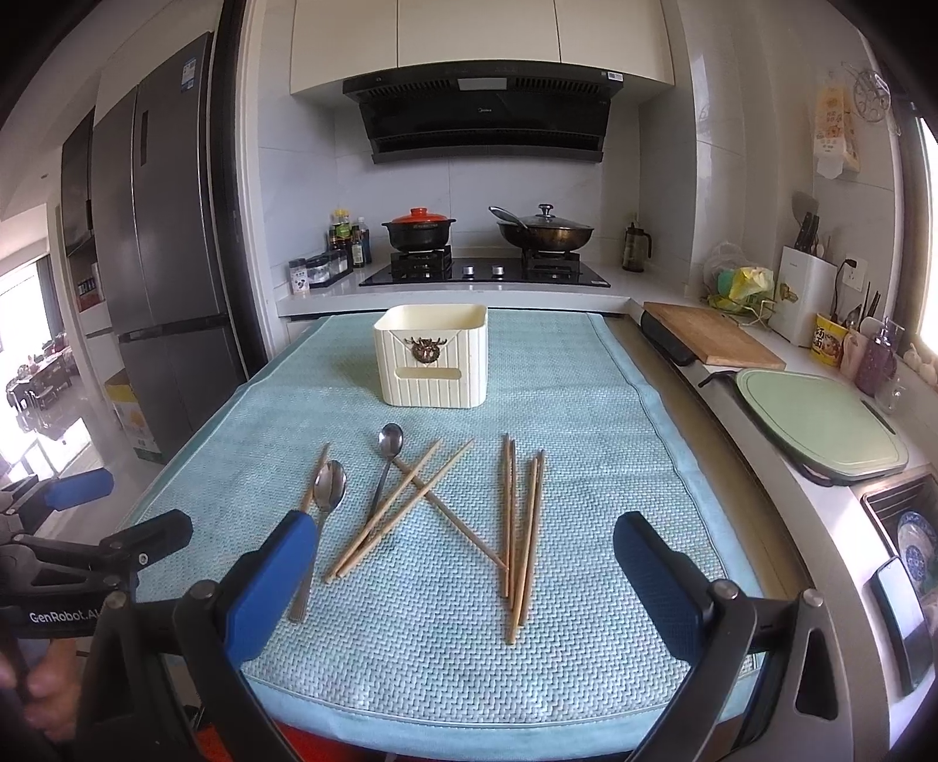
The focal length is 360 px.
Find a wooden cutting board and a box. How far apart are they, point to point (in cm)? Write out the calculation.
Wooden cutting board: pixel (711, 334), depth ≈ 58.5 cm
Box: pixel (431, 350), depth ≈ 49.4 cm
Difference in the image plane ≈ 54.2 cm
Depth difference = 58.5 − 49.4 = 9.1 cm
Straight-line distance = √(difference in the image plane² + depth difference²) = √(54.2² + 9.1²) = 55.0 cm
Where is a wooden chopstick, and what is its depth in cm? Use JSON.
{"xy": [366, 548], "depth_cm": 31.9}
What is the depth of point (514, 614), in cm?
26.0
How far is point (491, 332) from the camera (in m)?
0.807
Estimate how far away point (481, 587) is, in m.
0.292
